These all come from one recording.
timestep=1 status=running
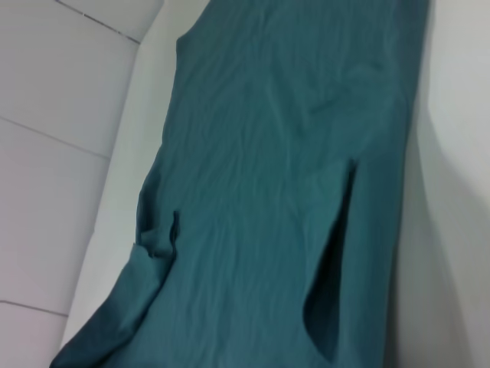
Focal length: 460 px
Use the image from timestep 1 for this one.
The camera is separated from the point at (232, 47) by 24.6 in.
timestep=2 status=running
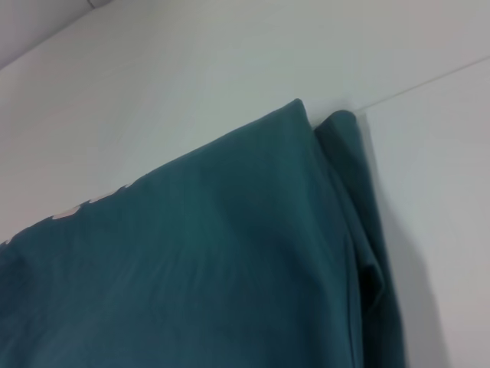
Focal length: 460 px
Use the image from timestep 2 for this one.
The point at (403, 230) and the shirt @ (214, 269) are 4.9 in apart.
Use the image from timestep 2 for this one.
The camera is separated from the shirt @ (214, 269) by 12.2 in.
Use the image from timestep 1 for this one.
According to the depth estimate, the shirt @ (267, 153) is 17.2 in from the camera.
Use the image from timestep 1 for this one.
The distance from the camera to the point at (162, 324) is 20.2 in.
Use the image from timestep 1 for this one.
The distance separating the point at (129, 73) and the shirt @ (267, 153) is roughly 37.9 in.
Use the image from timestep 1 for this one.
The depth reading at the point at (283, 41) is 19.2 in.
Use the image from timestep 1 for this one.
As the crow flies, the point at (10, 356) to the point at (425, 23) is 35.8 in.
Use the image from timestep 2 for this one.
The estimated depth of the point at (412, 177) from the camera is 10.8 in.
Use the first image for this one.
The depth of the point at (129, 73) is 50.7 in.
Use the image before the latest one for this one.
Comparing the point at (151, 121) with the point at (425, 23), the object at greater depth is the point at (151, 121).
